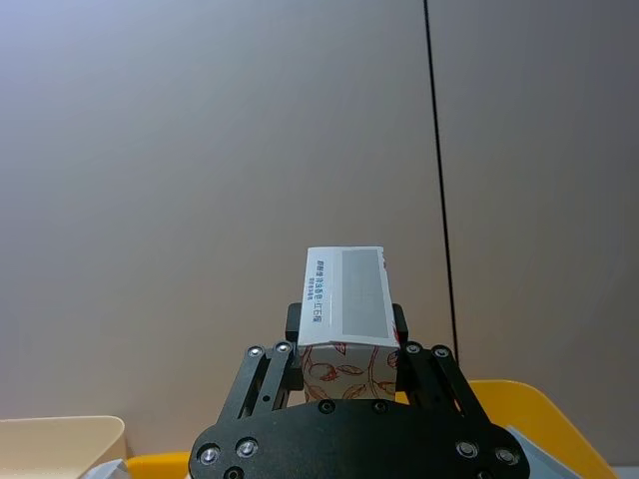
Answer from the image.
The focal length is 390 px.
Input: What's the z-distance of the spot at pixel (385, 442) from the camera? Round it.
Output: That's 4 inches.
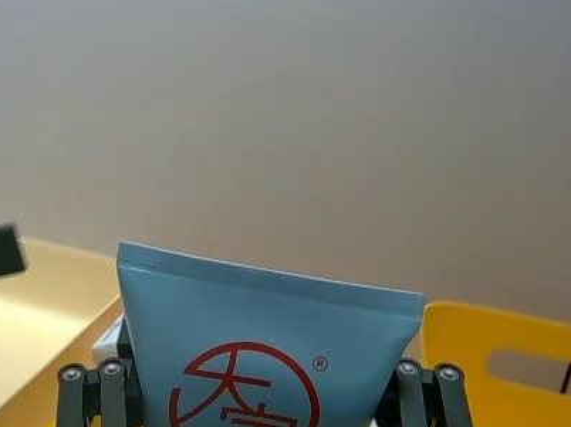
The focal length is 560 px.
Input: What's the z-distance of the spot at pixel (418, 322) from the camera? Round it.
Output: That's 6 inches.
